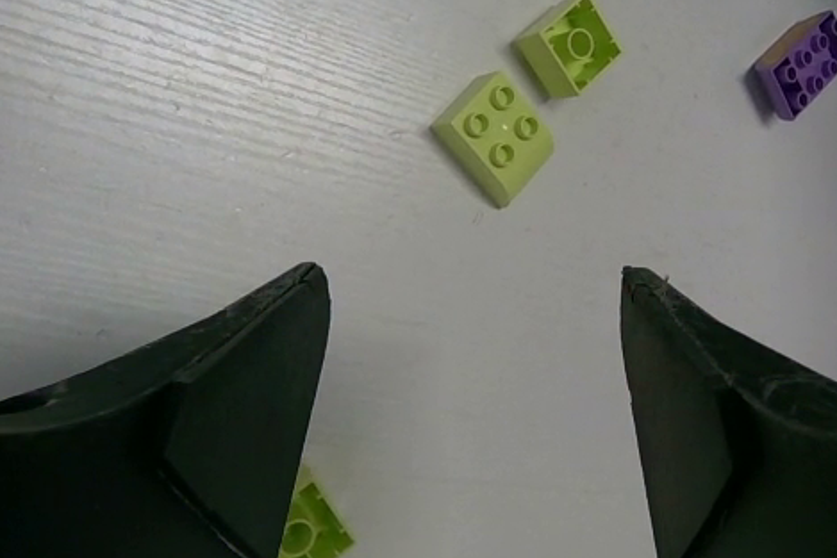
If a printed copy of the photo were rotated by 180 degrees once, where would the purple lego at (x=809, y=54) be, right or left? left
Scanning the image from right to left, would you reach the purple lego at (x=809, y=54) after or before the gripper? before
